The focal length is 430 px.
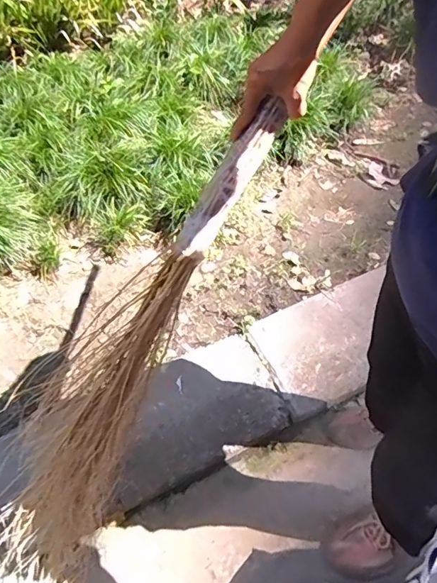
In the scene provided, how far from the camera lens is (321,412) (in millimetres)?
1307

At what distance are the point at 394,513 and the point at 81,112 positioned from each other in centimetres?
208.5

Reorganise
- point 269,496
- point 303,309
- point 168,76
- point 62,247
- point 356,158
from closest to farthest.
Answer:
point 269,496
point 303,309
point 62,247
point 356,158
point 168,76

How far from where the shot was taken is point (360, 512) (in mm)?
1115

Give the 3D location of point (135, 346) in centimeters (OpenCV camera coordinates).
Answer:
(-14.3, 9.4, 75.4)

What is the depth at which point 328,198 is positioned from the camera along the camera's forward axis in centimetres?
180.0

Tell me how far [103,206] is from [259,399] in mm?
1001

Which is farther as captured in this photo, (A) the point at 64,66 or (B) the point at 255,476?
(A) the point at 64,66

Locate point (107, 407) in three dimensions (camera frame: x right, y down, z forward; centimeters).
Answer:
(-19.9, 20.6, 78.3)

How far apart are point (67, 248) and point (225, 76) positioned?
127.2 centimetres

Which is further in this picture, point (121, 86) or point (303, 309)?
point (121, 86)

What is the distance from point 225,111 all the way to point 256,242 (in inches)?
36.15

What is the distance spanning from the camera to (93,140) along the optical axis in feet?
6.049

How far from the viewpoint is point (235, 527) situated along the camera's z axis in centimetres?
112.8

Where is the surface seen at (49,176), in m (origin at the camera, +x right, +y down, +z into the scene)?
(-0.734, -0.497, 1.824)

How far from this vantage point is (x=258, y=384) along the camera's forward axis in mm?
1295

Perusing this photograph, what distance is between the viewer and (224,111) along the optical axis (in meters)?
2.212

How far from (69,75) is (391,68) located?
68.26 inches

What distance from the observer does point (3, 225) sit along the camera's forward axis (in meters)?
1.544

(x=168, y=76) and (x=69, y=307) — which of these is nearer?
(x=69, y=307)

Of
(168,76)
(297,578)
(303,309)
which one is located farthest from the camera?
(168,76)

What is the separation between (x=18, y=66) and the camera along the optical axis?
90.53 inches

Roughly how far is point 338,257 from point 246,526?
921mm
